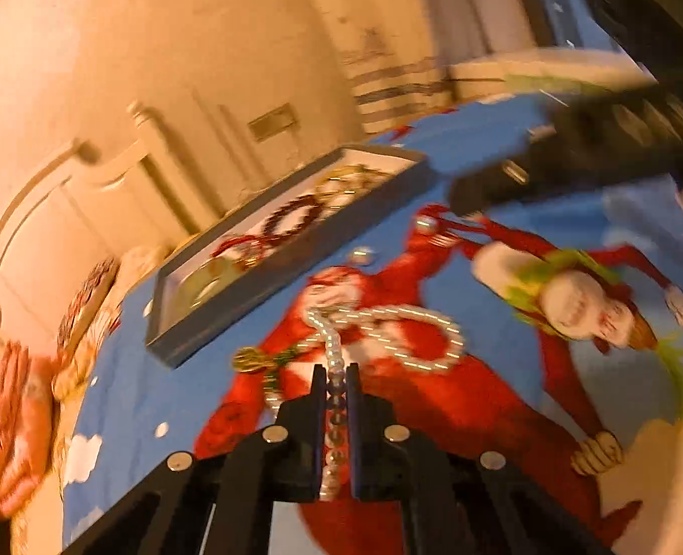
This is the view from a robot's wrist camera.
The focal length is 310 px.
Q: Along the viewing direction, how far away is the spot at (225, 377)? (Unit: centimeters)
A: About 19.3 cm.
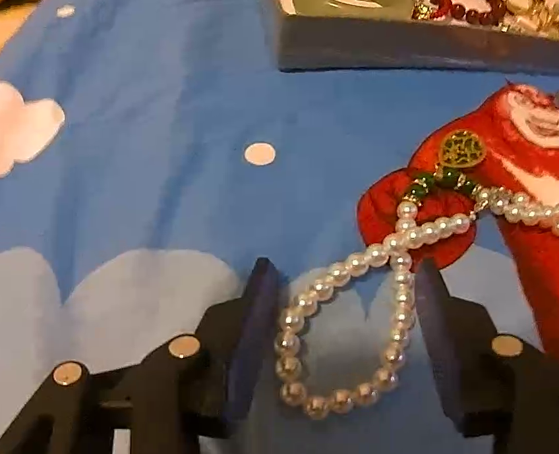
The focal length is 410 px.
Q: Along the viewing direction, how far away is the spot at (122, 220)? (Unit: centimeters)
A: About 14.3 cm.
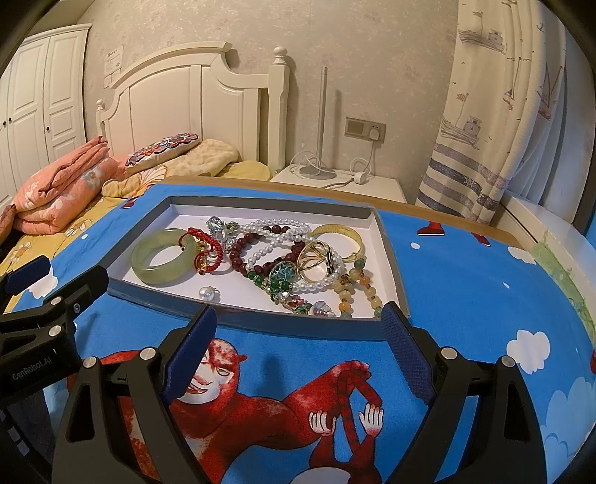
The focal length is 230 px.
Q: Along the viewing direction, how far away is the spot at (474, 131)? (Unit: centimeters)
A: About 48.2 cm.
